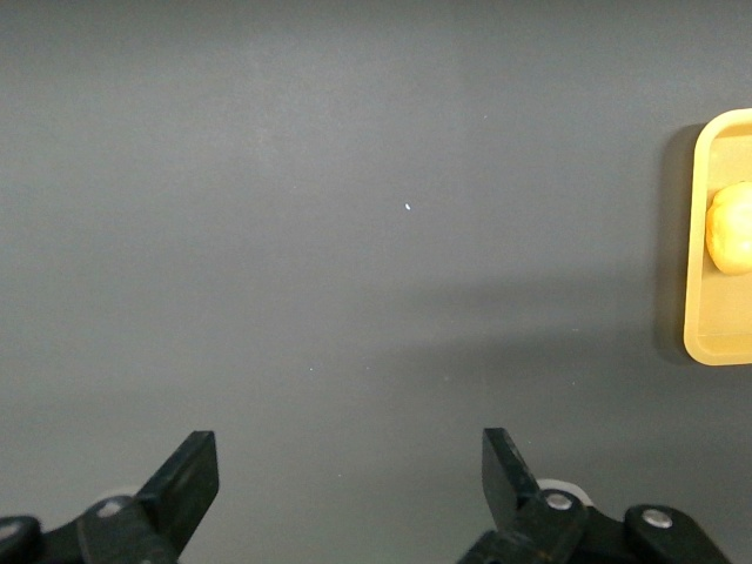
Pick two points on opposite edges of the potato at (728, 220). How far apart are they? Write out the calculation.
True size ~ 9.0 cm
Opposite edges: (728, 185), (728, 274)
Size in pixels = 274 - 185 = 89 px
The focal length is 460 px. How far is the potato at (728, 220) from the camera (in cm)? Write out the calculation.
Distance = focal length * true size / size in pixels = 460 * 9.0 / 89 = 46.5 cm
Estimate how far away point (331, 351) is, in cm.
52.7
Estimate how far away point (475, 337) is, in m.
0.518
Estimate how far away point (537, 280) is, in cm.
50.1
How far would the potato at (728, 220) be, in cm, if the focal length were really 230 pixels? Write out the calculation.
Distance = focal length * true size / size in pixels = 230 * 9.0 / 89 = 23.3 cm
